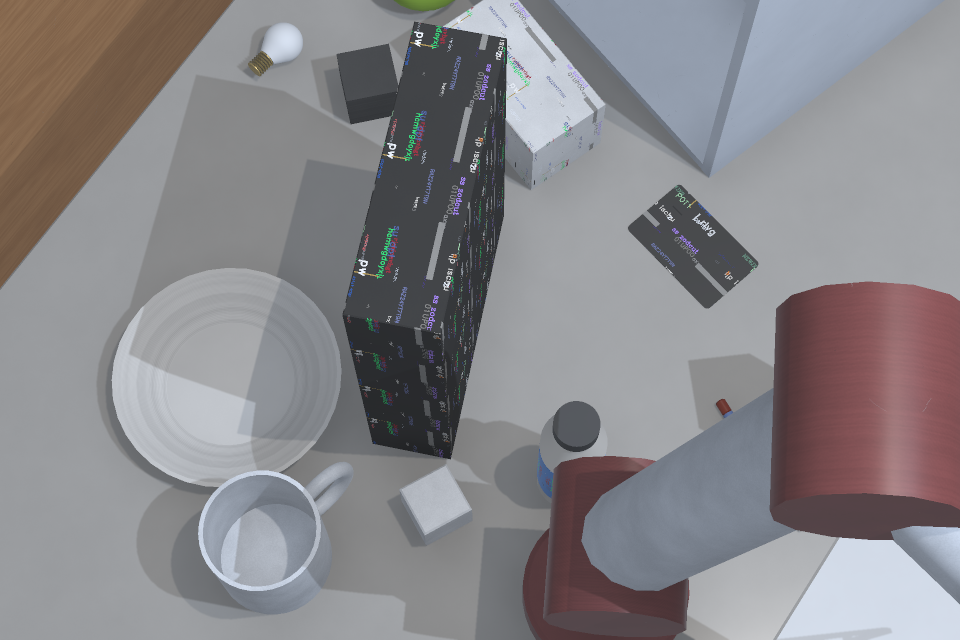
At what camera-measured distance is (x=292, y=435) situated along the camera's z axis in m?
1.270

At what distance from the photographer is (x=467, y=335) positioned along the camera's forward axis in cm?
121.0

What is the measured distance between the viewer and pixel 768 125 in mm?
1340

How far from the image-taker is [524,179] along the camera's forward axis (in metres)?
1.341

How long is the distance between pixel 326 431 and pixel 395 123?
1.004 ft

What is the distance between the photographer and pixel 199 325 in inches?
51.35

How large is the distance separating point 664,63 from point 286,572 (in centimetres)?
47.4

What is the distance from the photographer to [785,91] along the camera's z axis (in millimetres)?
1296

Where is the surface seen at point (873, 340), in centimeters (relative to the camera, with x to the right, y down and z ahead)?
(16.5, 0.9, 75.8)

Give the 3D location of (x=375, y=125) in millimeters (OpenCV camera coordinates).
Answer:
(-79, -147, 1362)

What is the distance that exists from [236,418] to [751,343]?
373mm

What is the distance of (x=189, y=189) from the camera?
134.6 centimetres

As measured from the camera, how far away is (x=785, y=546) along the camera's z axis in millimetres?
1255

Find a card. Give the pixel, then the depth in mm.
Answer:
[693, 246], 1328 mm

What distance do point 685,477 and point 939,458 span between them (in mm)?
185

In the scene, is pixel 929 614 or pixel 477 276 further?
pixel 929 614

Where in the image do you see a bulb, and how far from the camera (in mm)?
(277,47), 1355 mm

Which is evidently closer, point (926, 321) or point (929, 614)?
point (926, 321)

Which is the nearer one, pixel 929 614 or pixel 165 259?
pixel 165 259
